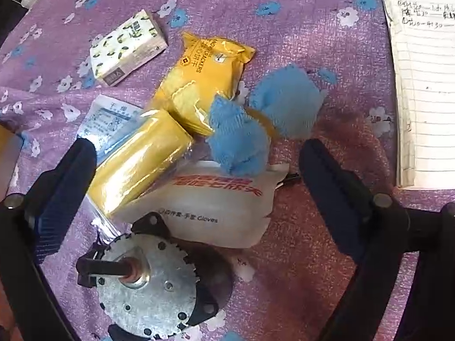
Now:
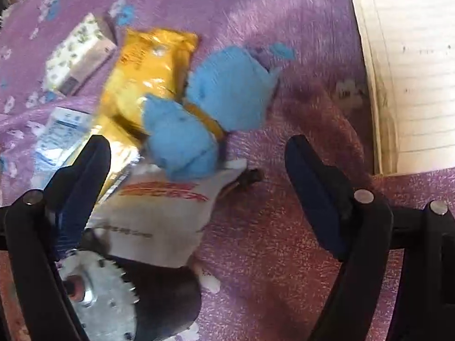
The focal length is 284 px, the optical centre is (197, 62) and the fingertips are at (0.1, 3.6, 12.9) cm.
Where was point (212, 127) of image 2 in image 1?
[271, 132]
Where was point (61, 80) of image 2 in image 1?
[108, 70]
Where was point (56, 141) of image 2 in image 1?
[102, 128]
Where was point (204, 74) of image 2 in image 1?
[267, 85]
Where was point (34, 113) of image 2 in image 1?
[72, 97]
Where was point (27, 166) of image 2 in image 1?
[55, 148]
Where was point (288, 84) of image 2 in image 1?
[331, 105]
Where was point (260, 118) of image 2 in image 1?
[308, 130]
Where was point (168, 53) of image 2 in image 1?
[229, 62]
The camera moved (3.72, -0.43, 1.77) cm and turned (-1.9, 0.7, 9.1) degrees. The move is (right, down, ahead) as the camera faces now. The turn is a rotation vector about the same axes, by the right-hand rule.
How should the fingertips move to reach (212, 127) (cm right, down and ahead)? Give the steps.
In image 1: (271, 132)
Lens distortion: small
With the camera's turn undone = (271, 132) rotated by (1.9, -0.7, -9.1) degrees = (276, 110)
Parallax in x = 276 - 212 = 64 px
Pixels from centre = 276 - 197 = 79 px
Depth = (focal length * move right - pixels from centre * move ahead) / parallax = (284 * 3.72 - 79 * 1.77) / 64 = (1056.48 - 139.83) / 64 = 916.65 / 64 = 14.3 cm
Right of the camera = (x - centre x) * depth / focal length = (212 - 197) * 14.3 / 284 = 0.8 cm
Down from the camera = (y - centre y) * depth / focal length = (127 - 62) * 14.3 / 284 = 3.3 cm
From the fingertips = (right, down, depth) - fingertips = (0.8, 3.3, 14.3) - (0.1, 3.6, 12.9) = (0.7, -0.3, 1.4) cm
Between the fingers? no
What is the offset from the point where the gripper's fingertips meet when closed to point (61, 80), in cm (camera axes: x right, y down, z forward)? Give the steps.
In image 1: (108, 70)
Lens distortion: too large to triangulate
Depth ~ 22.9 cm
Right of the camera ~ -12.0 cm
Down from the camera ~ 1.6 cm
From the fingertips = (right, down, depth) - fingertips = (-12.0, 1.6, 22.9) - (0.1, 3.6, 12.9) = (-12.1, -2.0, 10.0) cm
Between the fingers? no
